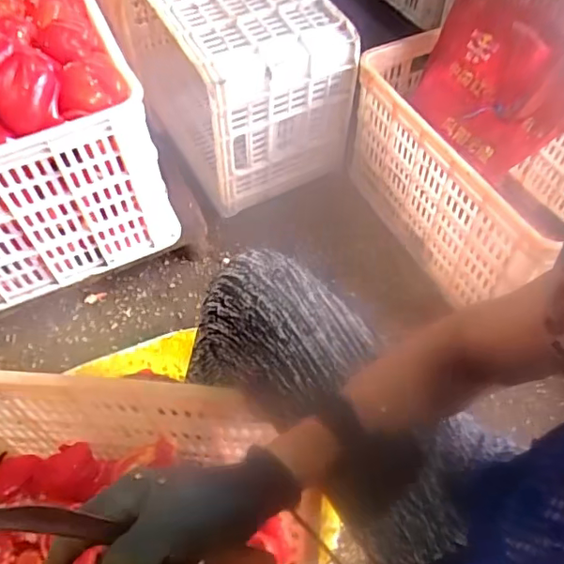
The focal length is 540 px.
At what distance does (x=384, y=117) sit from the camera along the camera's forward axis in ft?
3.197

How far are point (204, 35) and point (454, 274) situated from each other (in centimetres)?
58.6

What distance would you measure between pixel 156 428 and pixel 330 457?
392 millimetres

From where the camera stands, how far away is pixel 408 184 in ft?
3.320

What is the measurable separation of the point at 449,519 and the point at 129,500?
0.785 ft

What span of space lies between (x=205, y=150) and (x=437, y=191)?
0.560 metres

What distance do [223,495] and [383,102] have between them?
0.785 meters

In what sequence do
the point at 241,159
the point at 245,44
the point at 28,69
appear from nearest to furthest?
the point at 28,69 → the point at 245,44 → the point at 241,159

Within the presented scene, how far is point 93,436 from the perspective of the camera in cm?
74.6

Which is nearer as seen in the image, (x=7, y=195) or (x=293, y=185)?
(x=7, y=195)

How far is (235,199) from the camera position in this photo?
1.080 meters

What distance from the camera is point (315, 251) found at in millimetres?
1090

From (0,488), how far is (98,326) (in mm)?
301

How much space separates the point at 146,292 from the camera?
3.389 feet

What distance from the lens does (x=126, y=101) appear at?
2.378 ft

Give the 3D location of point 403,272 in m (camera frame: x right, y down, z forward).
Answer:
(0.237, -0.018, 1.042)

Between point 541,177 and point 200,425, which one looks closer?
point 200,425

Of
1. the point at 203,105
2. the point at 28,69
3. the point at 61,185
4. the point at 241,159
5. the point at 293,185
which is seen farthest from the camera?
the point at 203,105

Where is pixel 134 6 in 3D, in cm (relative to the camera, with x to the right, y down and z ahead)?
(-34.5, -64.7, 130.3)

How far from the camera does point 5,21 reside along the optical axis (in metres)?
0.763

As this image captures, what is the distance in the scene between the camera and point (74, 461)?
2.489 ft

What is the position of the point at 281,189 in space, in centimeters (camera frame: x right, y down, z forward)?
(-0.1, -18.9, 111.0)

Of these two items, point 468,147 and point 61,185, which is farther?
point 468,147
